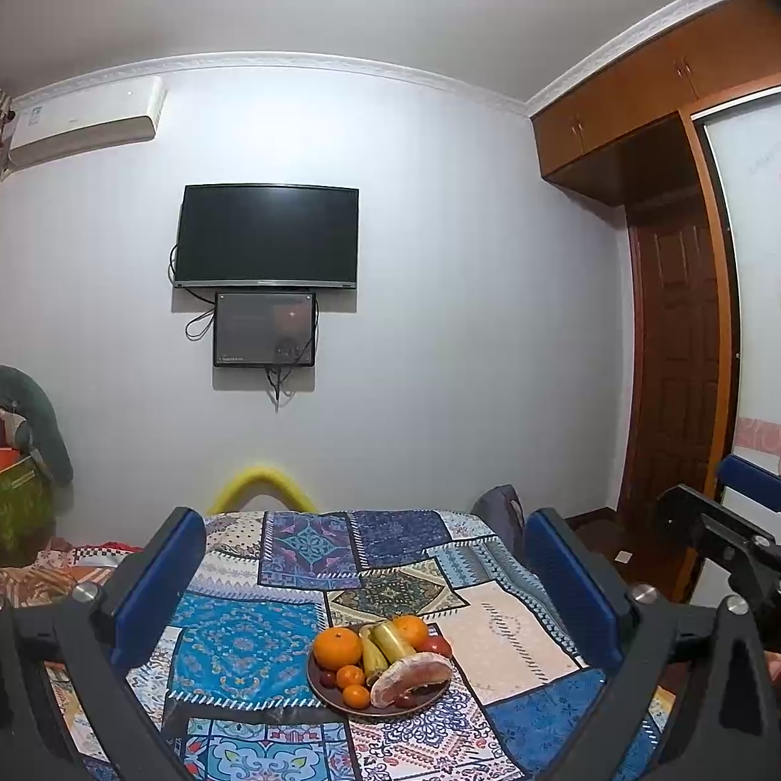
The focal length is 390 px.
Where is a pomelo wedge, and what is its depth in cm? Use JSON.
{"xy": [409, 678], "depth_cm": 38.0}
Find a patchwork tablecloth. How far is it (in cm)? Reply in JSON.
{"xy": [247, 649], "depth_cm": 45.9}
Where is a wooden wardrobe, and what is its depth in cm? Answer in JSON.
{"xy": [672, 348], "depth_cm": 162.9}
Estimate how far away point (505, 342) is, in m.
1.77
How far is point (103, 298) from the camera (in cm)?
130.0
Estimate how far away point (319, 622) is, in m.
0.56
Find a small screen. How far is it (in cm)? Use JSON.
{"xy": [265, 329], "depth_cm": 142.4}
